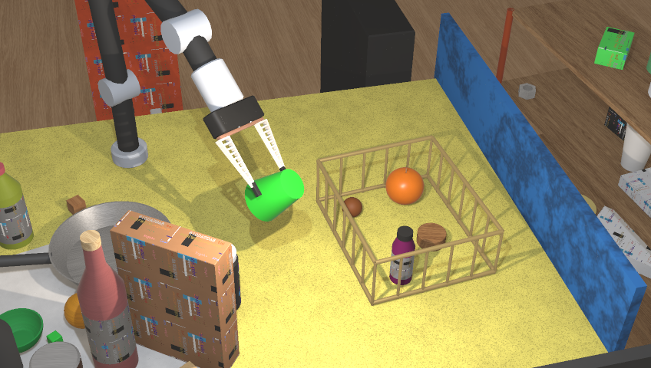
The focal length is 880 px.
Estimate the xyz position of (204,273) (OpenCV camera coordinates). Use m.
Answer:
(-0.188, 0.139, 1.359)

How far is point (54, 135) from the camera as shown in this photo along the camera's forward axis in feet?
6.683

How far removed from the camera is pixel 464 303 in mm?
1652

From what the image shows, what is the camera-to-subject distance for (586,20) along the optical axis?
6.701ft

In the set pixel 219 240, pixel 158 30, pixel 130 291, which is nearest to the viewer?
pixel 219 240

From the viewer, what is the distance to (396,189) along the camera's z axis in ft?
5.982

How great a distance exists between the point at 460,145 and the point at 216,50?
6.782 feet

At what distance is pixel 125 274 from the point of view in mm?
1449

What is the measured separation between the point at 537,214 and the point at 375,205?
1.103 feet

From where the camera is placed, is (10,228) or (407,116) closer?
(10,228)

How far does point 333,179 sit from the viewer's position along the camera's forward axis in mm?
1931

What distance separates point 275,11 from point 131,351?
2888 mm

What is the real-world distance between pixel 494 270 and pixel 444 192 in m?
0.256

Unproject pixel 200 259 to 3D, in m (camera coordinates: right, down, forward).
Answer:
(-0.192, 0.116, 1.345)

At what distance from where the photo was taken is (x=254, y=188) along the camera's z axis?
1493 mm

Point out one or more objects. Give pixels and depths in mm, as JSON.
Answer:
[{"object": "cup", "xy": [274, 194], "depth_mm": 1498}, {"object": "box", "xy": [178, 290], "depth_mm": 1414}]

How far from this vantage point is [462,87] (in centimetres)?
207.6

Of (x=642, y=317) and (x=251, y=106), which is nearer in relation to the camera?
(x=251, y=106)
